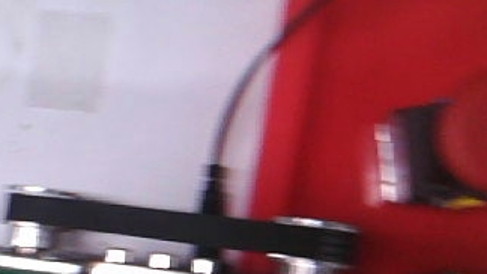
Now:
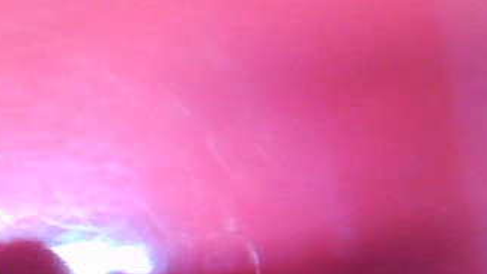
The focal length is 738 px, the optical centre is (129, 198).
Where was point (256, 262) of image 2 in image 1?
out of view
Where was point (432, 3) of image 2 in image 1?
out of view
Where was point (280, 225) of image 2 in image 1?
out of view
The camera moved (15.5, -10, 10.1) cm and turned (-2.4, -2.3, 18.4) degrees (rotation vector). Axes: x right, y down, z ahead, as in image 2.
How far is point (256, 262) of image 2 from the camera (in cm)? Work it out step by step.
Match in image 1: out of view, so can't triangulate
Estimated depth ≈ 18.1 cm
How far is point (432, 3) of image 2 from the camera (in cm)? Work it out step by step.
Match in image 1: out of view, so can't triangulate
Estimated depth ≈ 18.0 cm
